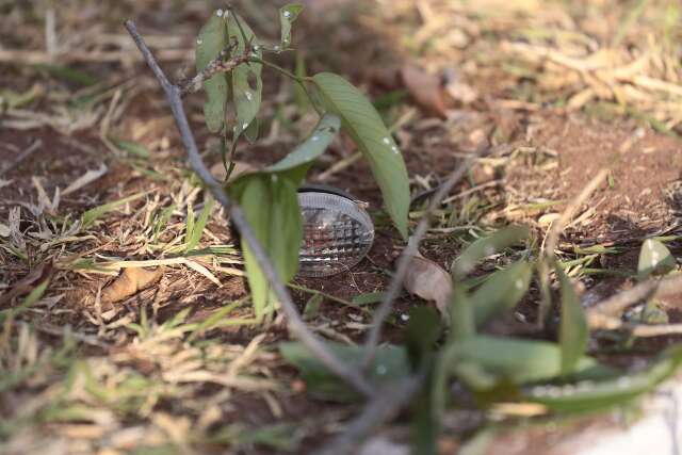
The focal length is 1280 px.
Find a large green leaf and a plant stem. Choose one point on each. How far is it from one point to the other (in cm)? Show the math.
Large green leaf: at (278, 208), depth ≈ 66.7 cm
Plant stem: at (246, 231), depth ≈ 64.6 cm
Difference across the image ≈ 1.9 cm
Depth difference = 66.7 − 64.6 = 2.1 cm
Total distance = √(difference across the image² + depth difference²) = √(1.9² + 2.1²) = 2.8 cm
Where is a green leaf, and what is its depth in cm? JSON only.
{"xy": [370, 143], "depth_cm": 72.6}
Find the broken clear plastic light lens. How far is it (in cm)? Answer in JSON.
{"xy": [333, 233], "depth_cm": 75.1}
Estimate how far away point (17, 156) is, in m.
0.913
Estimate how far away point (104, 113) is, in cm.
99.2
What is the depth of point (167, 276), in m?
0.757
